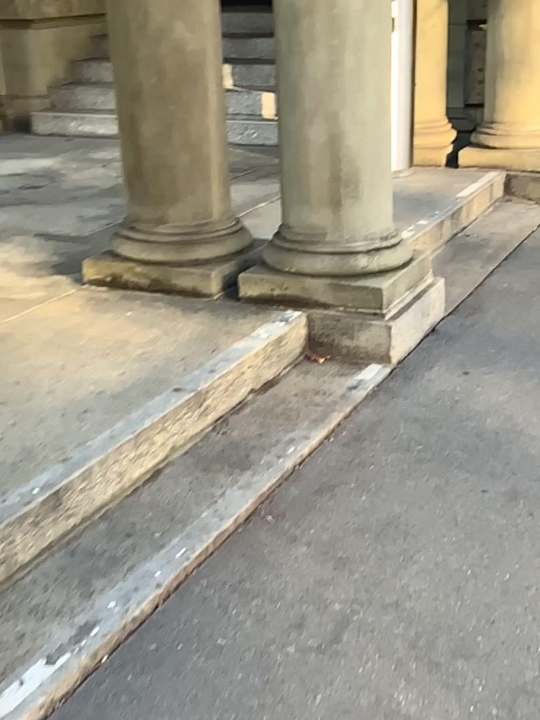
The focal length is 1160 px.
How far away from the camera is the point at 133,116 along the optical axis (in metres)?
4.44

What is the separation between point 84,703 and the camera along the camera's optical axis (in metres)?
2.31

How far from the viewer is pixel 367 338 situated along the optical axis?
414 centimetres

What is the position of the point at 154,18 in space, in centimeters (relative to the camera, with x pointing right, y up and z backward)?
(-41, 122, -426)

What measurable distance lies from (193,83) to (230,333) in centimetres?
101

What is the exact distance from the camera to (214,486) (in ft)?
10.4

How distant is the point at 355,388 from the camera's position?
385cm

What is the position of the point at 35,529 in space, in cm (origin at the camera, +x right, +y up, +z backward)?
(-56, -40, -277)

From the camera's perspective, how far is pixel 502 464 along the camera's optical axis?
332cm

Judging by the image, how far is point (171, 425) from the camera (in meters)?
3.32

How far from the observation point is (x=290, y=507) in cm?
309

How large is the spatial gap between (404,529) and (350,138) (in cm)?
168

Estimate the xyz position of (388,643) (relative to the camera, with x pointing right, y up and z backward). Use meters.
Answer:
(0.26, -0.62, -2.50)

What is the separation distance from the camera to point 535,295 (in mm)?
4787
